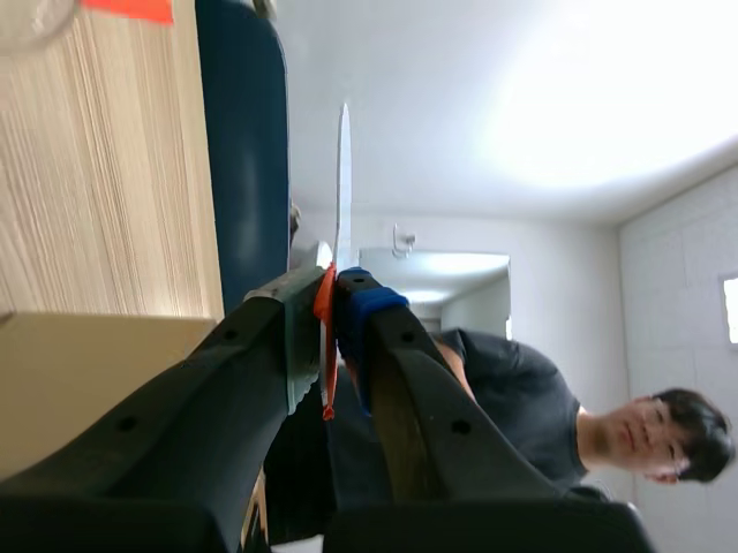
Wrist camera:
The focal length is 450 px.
Operator: Does point column 326, row 59 lie beyond 200 cm of the camera? True or false?
Robot: false
Operator: Depth estimate for point column 573, row 179, please. (in centimeters)
Robot: about 227 cm
Operator: I need to know which of point column 118, row 81 and point column 32, row 317 is farther from the camera.
Robot: point column 118, row 81
Operator: Could you estimate how far point column 631, row 498 is from the camera, in centimeters?
Robot: about 258 cm
Operator: Looking at this photo, what's the depth of point column 686, row 139, in centimeters?
Robot: about 185 cm
Operator: Compute the depth of point column 533, row 260 in camera coordinates. (in centimeters)
Robot: about 280 cm
Operator: how far point column 326, row 59 from point column 32, row 317
(in centimeters)
Robot: about 148 cm
